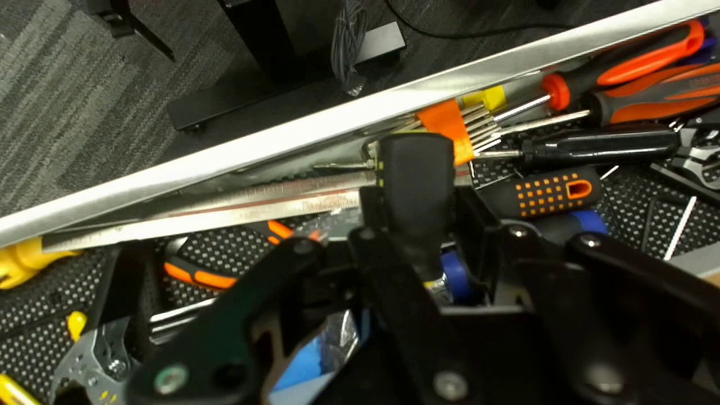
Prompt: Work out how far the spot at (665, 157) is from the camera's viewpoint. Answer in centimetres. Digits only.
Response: 30.8

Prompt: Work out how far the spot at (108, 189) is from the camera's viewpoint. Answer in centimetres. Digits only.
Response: 30.0

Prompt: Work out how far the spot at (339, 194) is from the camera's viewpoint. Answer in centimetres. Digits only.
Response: 34.5

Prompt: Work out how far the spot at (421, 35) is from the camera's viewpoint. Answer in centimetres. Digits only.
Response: 105.1

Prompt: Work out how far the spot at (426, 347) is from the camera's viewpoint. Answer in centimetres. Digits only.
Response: 7.3

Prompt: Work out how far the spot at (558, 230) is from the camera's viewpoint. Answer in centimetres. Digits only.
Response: 28.5

